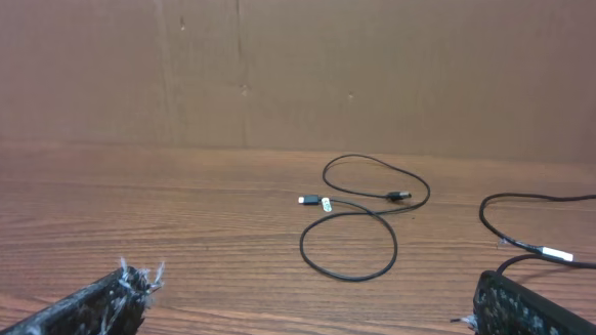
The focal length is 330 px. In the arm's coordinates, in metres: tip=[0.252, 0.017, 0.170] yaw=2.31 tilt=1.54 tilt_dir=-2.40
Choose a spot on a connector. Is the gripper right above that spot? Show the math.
Connector: pixel (395, 196)
Spot straight below the gripper: below the image
Error right in the image ~ 0.112 m
Error up in the image ~ 0.334 m
Image right, in the arm's axes = (cos(yaw), sin(yaw)) = (cos(2.31), sin(2.31)) = (-0.674, 0.739)
Image up, in the arm's axes = (-sin(yaw), cos(yaw)) = (-0.739, -0.674)
Move = error right * image right + error up * image up = 0.112 * (-0.674, 0.739) + 0.334 * (-0.739, -0.674) = (-0.322, -0.142) m
Target = tip + move = (0.252, 0.017) + (-0.322, -0.142) = (-0.070, -0.125) m
Distance to move = sqrt((-0.322)**2 + (-0.142)**2) = 0.352 m
Lined up (within 0.02 m)? 0.352 >= 0.02, so no
